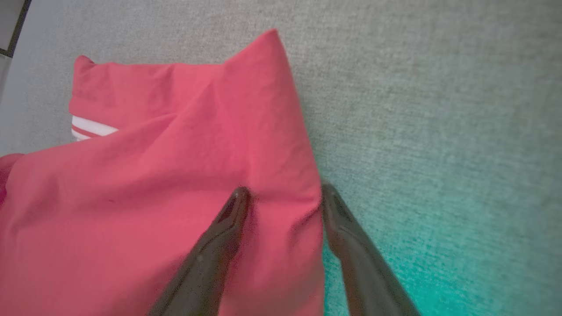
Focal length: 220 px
- camera-to-spot at pixel [378, 69] distance (cm): 8.5
- camera depth of the spot at pixel [47, 128] (cm): 22.1
- point-to-point distance the spot at pixel [378, 69]–the spot at pixel [514, 209] (cm): 6.8
- dist the spot at pixel [452, 62] to the spot at pixel [453, 27] (cm): 1.3
- closest between the spot at pixel [514, 209] and the spot at pixel [118, 18]: spot at pixel [514, 209]
- camera range to the spot at pixel [453, 27] (cm): 7.4
